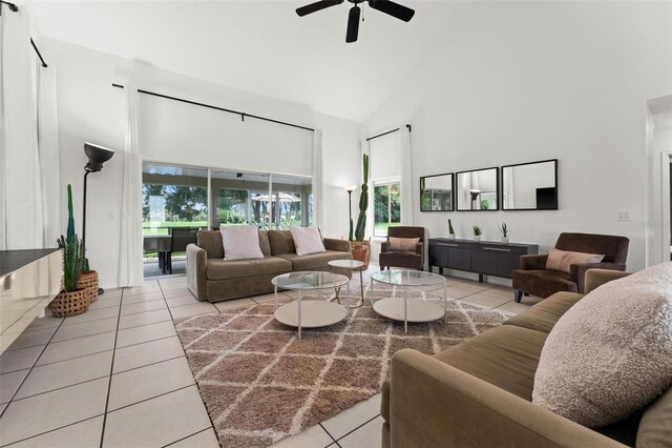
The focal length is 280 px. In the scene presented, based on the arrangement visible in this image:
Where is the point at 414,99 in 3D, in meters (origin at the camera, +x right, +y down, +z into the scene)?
(1.55, -2.46, 5.52)

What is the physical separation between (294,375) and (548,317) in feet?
5.23

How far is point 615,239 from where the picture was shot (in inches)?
116

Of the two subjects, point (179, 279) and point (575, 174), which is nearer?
point (575, 174)

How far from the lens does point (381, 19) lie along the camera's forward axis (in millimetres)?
4348

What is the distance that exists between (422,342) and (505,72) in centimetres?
419

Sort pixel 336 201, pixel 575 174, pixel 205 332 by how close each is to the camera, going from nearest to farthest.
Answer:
1. pixel 205 332
2. pixel 575 174
3. pixel 336 201

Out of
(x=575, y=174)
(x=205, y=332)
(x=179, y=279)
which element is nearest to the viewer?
(x=205, y=332)

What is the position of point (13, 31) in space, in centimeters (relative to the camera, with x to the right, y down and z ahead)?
(-304, -181, 263)

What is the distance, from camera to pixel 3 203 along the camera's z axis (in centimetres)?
251

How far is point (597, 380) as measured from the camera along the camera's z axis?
66 cm

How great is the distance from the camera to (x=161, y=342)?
2289 millimetres

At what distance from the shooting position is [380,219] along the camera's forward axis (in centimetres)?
652

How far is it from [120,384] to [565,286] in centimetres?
378

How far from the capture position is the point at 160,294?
364 centimetres

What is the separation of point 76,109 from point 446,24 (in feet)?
18.8

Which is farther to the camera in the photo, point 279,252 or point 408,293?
point 279,252

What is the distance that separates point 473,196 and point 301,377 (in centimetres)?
401

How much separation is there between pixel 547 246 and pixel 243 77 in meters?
5.39

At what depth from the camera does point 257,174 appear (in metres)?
5.41

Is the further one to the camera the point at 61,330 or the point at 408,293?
the point at 408,293

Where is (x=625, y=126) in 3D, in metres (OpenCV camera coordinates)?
(3.30, -1.11, 3.18)

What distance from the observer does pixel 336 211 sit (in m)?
6.39
